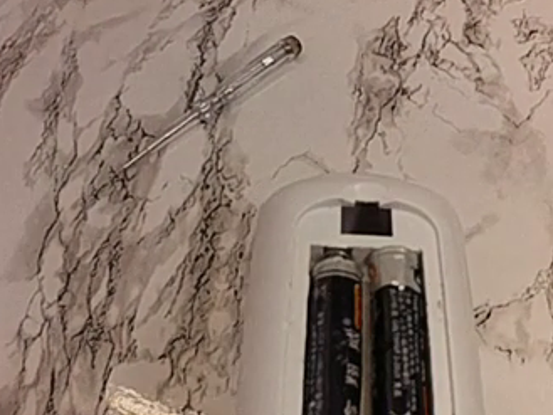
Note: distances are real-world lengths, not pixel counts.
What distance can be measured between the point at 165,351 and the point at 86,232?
0.268 ft

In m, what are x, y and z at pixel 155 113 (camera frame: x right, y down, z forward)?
(-0.072, -0.055, 0.327)

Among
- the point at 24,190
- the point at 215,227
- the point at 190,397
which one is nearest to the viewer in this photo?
the point at 190,397

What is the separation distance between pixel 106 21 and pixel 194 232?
0.637 ft

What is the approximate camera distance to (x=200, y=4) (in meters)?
0.377

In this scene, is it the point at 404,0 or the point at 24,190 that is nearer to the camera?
the point at 24,190

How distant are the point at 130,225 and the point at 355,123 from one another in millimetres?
132

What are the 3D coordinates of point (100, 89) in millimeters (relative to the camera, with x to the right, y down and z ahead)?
(-113, -73, 344)

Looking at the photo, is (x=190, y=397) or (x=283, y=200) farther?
(x=190, y=397)

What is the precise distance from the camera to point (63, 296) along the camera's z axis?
0.273 m

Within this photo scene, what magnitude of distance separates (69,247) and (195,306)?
0.080 meters

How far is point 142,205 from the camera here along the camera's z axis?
29.4cm

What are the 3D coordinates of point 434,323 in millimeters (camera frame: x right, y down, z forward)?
(27, 20, 95)

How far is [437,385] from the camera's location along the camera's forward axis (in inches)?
3.48

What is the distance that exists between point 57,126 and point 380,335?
0.962 feet

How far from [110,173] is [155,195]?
33mm

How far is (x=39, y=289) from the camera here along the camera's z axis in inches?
10.87

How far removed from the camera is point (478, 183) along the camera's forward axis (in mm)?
275

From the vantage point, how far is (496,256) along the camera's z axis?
253 millimetres

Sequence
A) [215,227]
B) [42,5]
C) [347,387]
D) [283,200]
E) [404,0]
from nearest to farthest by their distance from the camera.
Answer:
[347,387], [283,200], [215,227], [404,0], [42,5]

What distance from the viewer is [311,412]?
87 millimetres

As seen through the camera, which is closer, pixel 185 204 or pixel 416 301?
pixel 416 301

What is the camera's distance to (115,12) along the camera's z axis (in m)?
0.386
